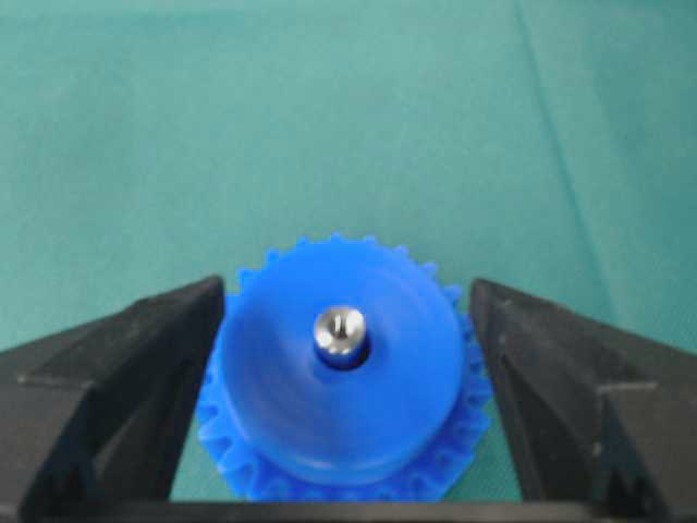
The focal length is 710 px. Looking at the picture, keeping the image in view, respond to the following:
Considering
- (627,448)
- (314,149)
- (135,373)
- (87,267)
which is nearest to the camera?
(627,448)

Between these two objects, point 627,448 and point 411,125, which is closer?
point 627,448

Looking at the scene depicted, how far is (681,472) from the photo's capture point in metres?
0.079

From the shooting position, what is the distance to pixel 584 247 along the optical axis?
0.776 feet

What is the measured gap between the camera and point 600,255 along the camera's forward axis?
0.772 ft

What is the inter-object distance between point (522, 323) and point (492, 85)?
6.62 inches

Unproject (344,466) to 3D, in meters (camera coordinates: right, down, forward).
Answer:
(0.000, 0.044, 0.158)

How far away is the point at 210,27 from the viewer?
0.281 metres

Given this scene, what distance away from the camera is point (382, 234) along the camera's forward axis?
23.8 centimetres

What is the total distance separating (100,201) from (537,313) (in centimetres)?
16.8

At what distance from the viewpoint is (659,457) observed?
8.1cm

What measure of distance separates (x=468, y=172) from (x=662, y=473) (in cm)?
17.9

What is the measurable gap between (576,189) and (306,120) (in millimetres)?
100

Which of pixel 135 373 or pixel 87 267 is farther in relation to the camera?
pixel 87 267

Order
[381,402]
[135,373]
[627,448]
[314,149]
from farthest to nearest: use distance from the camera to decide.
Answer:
[314,149], [381,402], [135,373], [627,448]

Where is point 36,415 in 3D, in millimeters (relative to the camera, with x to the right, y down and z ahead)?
(-37, 17, 84)

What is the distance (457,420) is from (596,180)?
0.384ft

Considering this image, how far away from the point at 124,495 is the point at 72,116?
7.18 inches

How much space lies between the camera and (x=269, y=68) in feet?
0.890

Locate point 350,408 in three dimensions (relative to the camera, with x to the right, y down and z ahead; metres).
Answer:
(0.001, 0.031, 0.164)

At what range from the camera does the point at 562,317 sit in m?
0.123

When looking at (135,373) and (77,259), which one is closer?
(135,373)

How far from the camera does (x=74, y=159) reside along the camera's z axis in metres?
0.249
